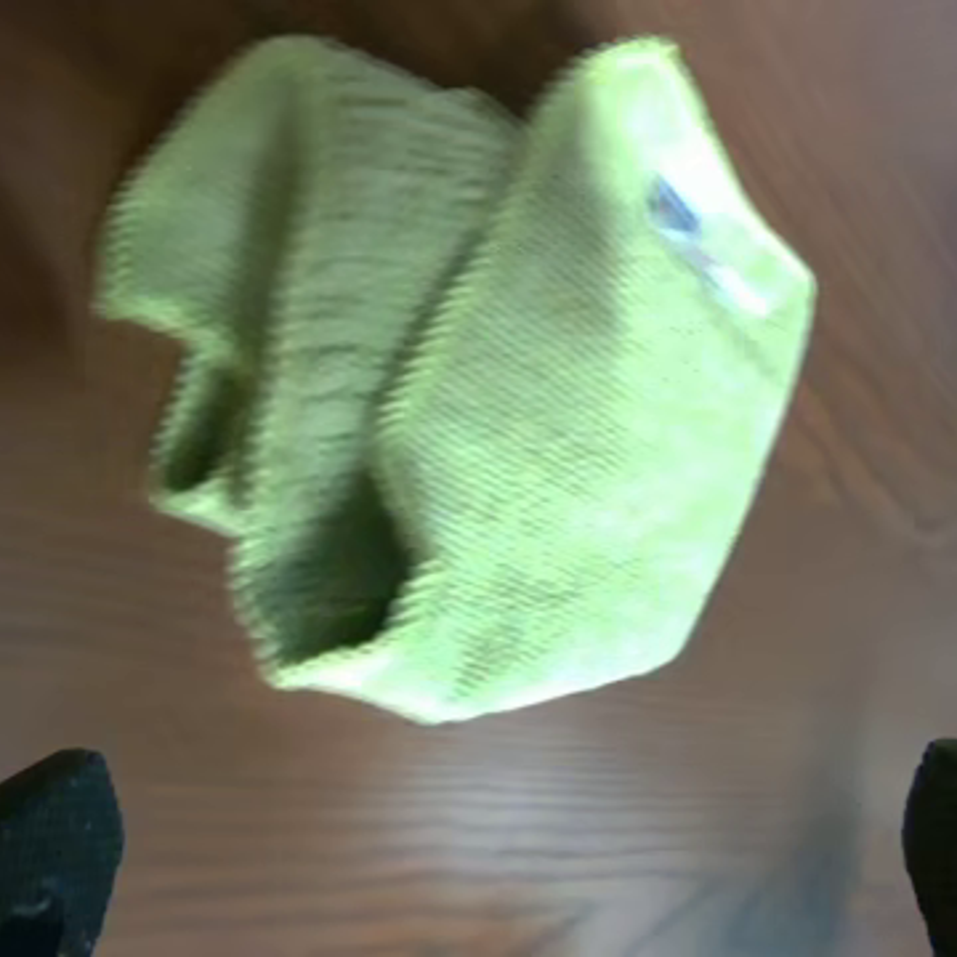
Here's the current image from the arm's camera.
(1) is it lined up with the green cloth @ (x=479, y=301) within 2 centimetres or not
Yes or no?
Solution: no
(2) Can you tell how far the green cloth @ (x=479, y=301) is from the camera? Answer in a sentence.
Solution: The image puts the green cloth @ (x=479, y=301) at a depth of 14 centimetres.
